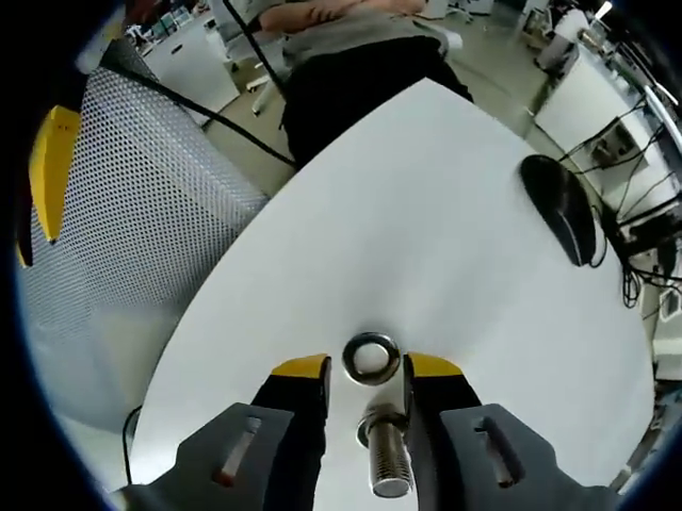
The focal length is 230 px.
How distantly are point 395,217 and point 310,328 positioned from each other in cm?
9.4

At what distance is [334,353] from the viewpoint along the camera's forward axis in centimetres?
13.5

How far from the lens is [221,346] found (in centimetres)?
13.8

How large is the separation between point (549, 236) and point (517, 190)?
0.166 ft

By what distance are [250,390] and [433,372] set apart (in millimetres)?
129

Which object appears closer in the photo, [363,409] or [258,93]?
[363,409]

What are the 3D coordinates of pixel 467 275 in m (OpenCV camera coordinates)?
(0.075, 0.013, 0.141)

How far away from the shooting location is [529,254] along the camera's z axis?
0.142m

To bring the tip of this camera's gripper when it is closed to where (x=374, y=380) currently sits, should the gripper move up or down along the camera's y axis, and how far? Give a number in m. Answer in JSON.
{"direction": "down", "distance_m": 0.024}

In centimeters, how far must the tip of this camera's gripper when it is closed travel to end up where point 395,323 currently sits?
2.1

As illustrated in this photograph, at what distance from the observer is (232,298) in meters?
0.145

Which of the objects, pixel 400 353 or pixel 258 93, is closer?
pixel 400 353

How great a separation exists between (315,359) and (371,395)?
0.060 m

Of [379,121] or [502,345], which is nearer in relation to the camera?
[502,345]

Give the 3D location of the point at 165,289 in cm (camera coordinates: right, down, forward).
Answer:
(-18.5, 3.1, 15.8)

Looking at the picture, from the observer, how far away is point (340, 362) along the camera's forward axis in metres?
0.134

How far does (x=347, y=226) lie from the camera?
15.2 cm

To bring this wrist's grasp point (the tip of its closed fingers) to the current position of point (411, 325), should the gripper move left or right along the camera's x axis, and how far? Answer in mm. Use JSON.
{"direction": "right", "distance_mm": 24}

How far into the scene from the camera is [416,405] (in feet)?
0.222

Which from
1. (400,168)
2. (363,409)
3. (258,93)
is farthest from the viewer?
(258,93)

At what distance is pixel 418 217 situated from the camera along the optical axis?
5.96 inches

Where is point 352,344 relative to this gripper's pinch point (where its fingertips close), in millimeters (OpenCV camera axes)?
(-14, -1, 6)

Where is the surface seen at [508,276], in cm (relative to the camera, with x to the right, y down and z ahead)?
(11.2, 1.4, 13.9)

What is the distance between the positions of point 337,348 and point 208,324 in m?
0.103

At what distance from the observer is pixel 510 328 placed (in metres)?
0.131

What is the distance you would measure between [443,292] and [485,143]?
0.144 metres

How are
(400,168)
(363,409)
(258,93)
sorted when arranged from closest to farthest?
(363,409) < (400,168) < (258,93)
